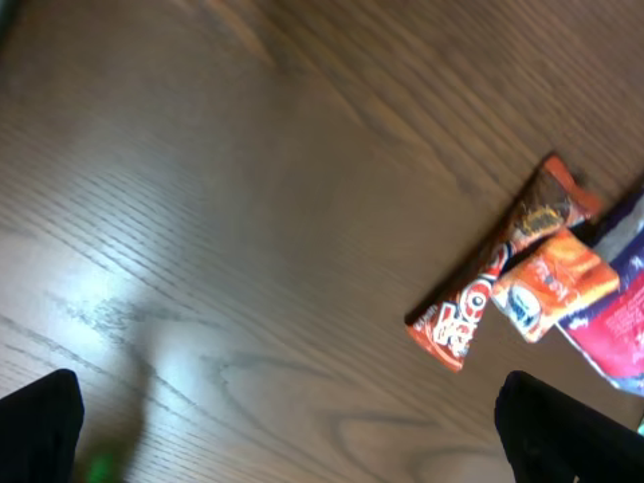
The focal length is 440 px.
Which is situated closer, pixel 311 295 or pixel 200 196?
pixel 200 196

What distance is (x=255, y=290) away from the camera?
330 mm

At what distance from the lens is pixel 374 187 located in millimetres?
328

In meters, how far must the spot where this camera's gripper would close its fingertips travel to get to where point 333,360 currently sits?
0.274

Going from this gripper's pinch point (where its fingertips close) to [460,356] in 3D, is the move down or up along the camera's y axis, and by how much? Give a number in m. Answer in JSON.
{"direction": "down", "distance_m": 0.055}

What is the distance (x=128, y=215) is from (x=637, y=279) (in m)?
0.366

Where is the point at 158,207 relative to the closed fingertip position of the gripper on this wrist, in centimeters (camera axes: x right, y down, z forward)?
(-10.6, -5.8, 20.3)

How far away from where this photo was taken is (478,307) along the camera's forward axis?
33.1cm

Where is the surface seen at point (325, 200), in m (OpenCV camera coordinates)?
(0.002, -0.030, 0.322)

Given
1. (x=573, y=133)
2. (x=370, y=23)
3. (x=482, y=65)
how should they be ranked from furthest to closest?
(x=573, y=133), (x=482, y=65), (x=370, y=23)

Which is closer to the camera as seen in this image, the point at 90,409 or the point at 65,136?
the point at 65,136

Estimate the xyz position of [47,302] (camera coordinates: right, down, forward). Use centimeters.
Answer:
(-19.9, 4.4, 29.8)

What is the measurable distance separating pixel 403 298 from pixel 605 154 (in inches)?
7.72

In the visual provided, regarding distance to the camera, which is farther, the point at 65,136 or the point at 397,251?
the point at 397,251

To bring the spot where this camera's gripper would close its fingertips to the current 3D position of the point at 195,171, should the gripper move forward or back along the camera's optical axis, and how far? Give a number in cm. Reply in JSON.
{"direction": "forward", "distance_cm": 20.1}

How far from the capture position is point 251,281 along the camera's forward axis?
32.7 cm

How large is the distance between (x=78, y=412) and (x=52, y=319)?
25.4cm

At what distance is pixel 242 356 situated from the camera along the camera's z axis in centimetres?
34.3

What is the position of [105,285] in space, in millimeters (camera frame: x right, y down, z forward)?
(-158, 32, 304)

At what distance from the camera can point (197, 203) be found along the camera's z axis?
302 millimetres

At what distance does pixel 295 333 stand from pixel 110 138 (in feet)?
0.648

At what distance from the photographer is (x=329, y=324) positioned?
35.1cm

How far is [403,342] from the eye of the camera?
37.1 centimetres

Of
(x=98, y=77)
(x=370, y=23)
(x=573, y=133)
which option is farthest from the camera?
(x=573, y=133)

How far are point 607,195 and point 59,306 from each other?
437 millimetres

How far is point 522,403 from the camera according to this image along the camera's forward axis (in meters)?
0.088

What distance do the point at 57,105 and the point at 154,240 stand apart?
0.108m
